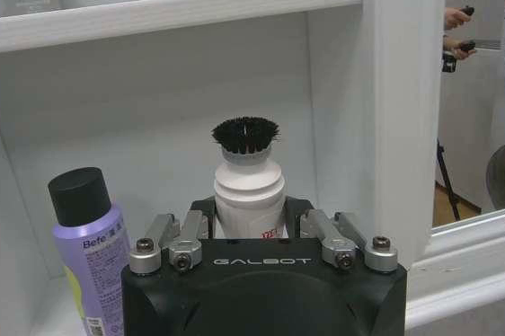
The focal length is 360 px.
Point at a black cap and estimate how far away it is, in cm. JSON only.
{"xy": [80, 198], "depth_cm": 22.5}
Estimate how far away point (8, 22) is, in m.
0.189
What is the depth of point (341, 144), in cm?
28.7
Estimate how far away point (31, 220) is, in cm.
30.8
